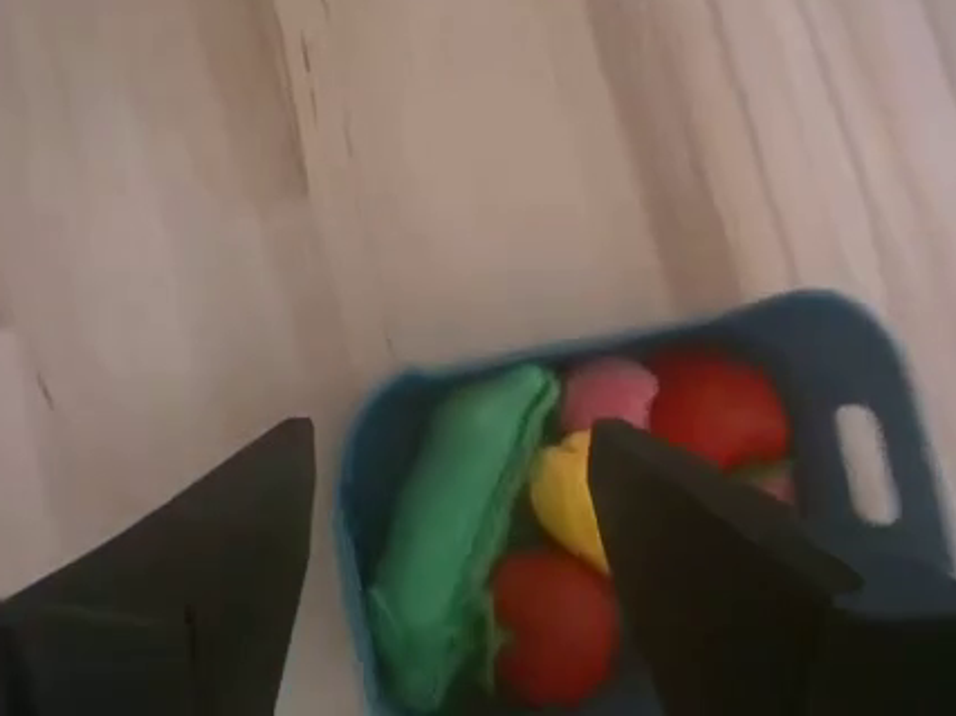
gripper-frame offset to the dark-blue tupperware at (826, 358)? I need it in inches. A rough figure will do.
Right: 4 inches, down: 1 inch and forward: 3 inches.

